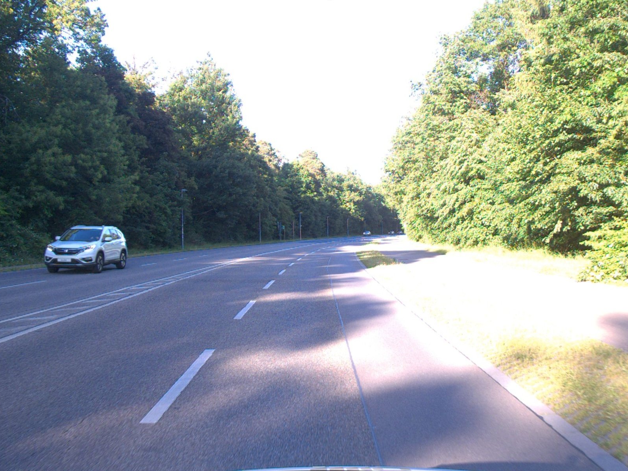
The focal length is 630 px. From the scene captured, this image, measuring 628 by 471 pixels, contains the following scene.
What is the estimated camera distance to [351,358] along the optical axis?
7.72 metres

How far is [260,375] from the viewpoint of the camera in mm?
6729

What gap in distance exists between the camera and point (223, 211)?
70922mm

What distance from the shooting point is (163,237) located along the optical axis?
54.9m

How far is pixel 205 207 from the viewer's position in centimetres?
7618

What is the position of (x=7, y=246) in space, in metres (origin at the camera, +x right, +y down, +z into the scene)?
(-15.23, 0.54, 31.79)

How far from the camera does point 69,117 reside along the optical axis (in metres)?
38.3

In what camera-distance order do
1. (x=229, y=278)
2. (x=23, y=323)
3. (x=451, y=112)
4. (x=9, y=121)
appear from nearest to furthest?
(x=23, y=323)
(x=229, y=278)
(x=9, y=121)
(x=451, y=112)

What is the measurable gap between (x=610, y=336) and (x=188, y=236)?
6143cm

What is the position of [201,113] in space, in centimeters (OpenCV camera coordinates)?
(-1236, -1276, 6960)

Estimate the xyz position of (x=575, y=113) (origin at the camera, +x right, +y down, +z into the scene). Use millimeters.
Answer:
(7872, -3503, 18858)

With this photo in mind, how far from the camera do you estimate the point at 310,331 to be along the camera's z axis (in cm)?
979

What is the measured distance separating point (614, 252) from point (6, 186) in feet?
100

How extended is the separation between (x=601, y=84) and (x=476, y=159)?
22.2m

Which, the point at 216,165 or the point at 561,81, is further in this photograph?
the point at 216,165

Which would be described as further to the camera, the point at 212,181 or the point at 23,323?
the point at 212,181

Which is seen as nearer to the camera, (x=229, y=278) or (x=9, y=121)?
(x=229, y=278)

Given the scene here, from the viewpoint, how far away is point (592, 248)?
17665 millimetres

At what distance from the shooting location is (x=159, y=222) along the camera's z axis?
53.0 meters

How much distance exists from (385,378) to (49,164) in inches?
1244

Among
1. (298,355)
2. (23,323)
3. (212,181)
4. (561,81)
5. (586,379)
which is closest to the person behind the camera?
(586,379)

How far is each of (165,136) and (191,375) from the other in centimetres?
5425

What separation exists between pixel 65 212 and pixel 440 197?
24082 mm
